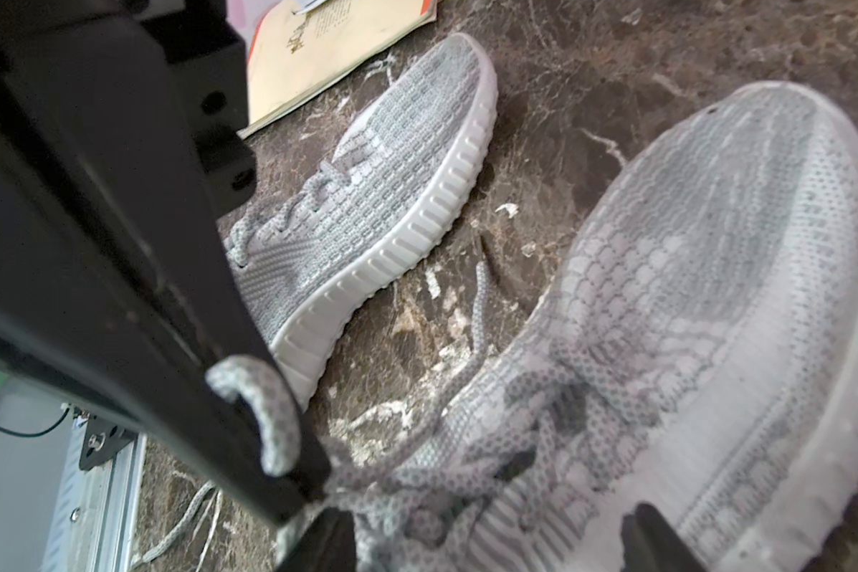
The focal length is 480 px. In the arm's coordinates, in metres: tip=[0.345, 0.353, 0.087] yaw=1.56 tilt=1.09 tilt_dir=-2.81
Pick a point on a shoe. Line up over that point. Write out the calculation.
Shoe: pixel (353, 231)
Spot straight below the gripper: (540, 540)
Error right in the image ≈ -0.098 m
Error up in the image ≈ 0.123 m
Image right, in the arm's axes = (cos(yaw), sin(yaw)) = (cos(1.56), sin(1.56)) = (0.011, 1.000)
Image up, in the arm's axes = (-sin(yaw), cos(yaw)) = (-1.000, 0.011)
Move = error right × image right + error up × image up = -0.098 × (0.011, 1.000) + 0.123 × (-1.000, 0.011) = (-0.124, -0.097) m
New position = tip + move = (0.345, 0.353) + (-0.124, -0.097) = (0.221, 0.256) m
Length of the move = √((-0.124)² + (-0.097)²) = 0.157 m
Lined up before moving (within 0.02 m)? 0.157 ≥ 0.02, so no
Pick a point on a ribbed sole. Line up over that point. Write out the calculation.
Ribbed sole: pixel (305, 341)
Spot straight below the gripper: (540, 540)
Error right in the image ≈ -0.139 m
Error up in the image ≈ 0.084 m
Image right, in the arm's axes = (cos(yaw), sin(yaw)) = (cos(1.56), sin(1.56)) = (0.011, 1.000)
Image up, in the arm's axes = (-sin(yaw), cos(yaw)) = (-1.000, 0.011)
Move = error right × image right + error up × image up = -0.139 × (0.011, 1.000) + 0.084 × (-1.000, 0.011) = (-0.086, -0.138) m
New position = tip + move = (0.345, 0.353) + (-0.086, -0.138) = (0.259, 0.215) m
Length of the move = √((-0.086)² + (-0.138)²) = 0.163 m
Lined up before moving (within 0.02 m)? 0.163 ≥ 0.02, so no
